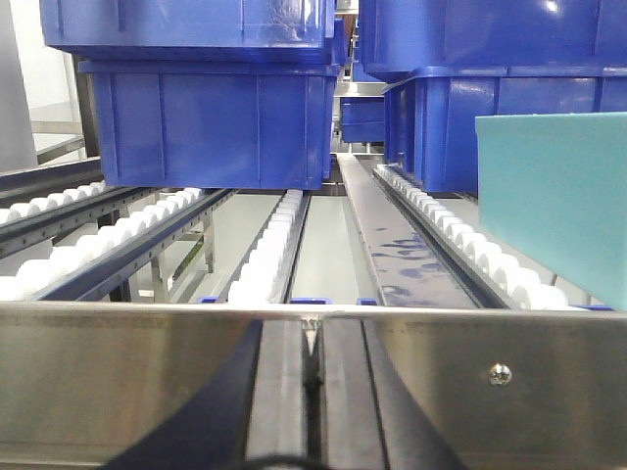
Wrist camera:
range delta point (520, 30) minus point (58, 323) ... 480 mm.
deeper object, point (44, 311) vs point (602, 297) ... Point (602, 297).
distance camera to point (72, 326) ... 203 mm.
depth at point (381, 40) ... 693 mm.
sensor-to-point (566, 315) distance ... 196 mm.
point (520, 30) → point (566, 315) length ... 603 mm.
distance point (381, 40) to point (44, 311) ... 609 mm.
